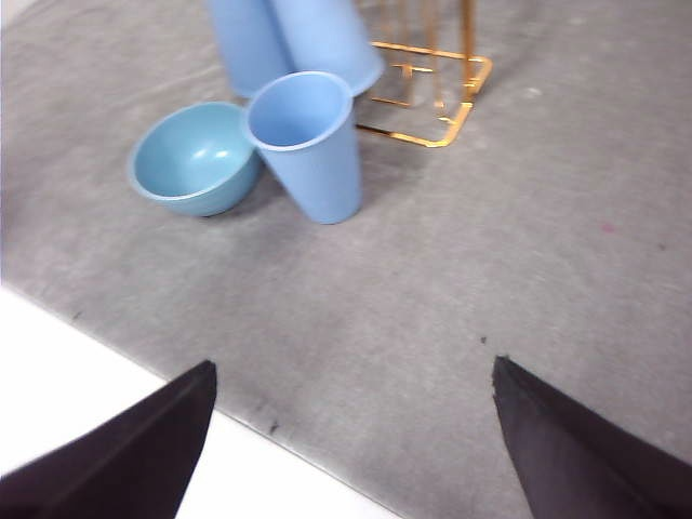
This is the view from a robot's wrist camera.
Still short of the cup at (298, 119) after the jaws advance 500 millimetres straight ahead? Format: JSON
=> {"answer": false}
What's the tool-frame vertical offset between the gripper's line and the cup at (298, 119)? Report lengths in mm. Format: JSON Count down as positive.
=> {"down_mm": -34}
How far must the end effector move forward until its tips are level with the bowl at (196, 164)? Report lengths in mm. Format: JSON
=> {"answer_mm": 386}
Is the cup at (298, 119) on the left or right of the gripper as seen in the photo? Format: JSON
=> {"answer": "left"}
